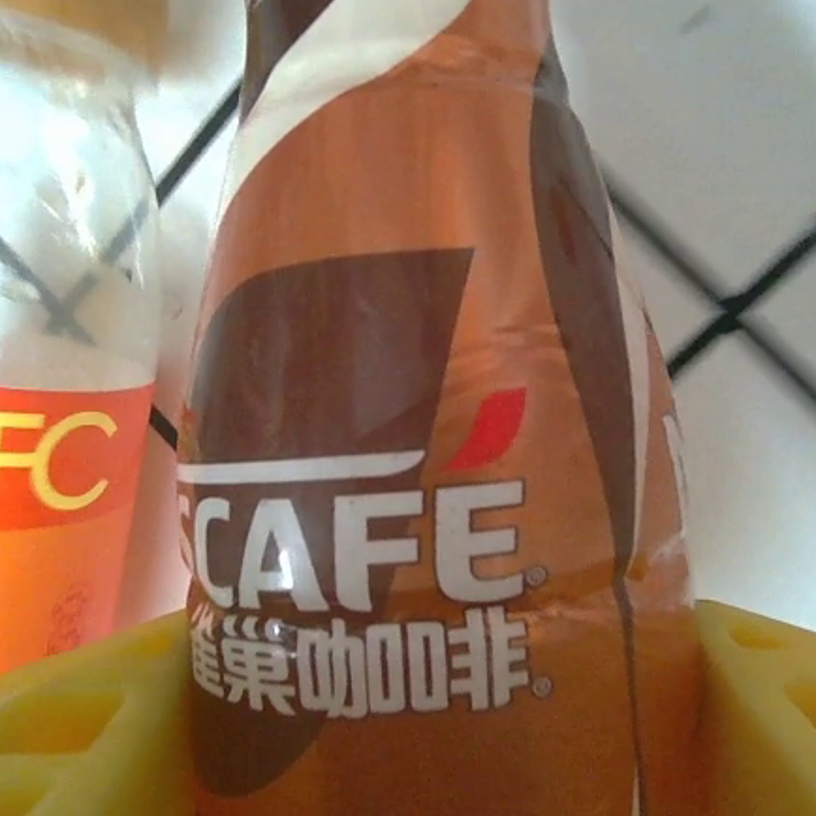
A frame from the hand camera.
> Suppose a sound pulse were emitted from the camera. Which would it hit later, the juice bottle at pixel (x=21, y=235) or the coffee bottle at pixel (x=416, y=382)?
the juice bottle
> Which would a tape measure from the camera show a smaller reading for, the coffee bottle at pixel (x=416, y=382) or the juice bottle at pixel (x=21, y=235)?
the coffee bottle
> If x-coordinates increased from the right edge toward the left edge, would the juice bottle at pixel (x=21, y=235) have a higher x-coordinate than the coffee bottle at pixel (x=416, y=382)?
yes
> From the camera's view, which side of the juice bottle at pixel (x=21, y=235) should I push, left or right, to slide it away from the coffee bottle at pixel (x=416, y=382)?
right
